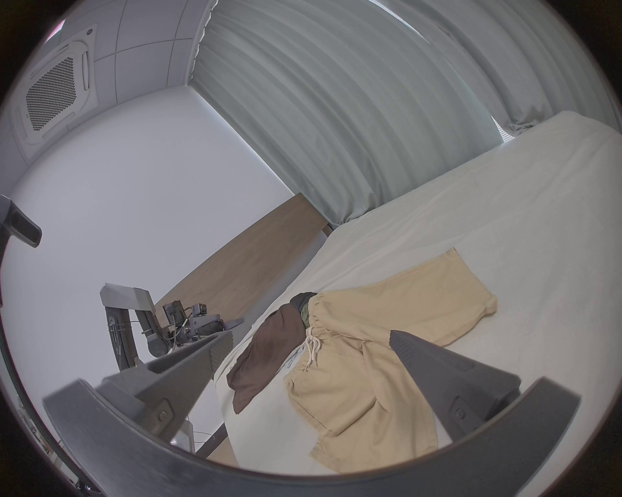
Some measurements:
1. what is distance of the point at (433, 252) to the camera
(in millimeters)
410mm.
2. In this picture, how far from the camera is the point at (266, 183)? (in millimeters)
1441mm.
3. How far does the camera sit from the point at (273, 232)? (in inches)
48.9in.
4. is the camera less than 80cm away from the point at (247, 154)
No.
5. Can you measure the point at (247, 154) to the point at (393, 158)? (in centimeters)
127.3cm.
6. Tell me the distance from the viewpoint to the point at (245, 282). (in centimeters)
101.3cm.
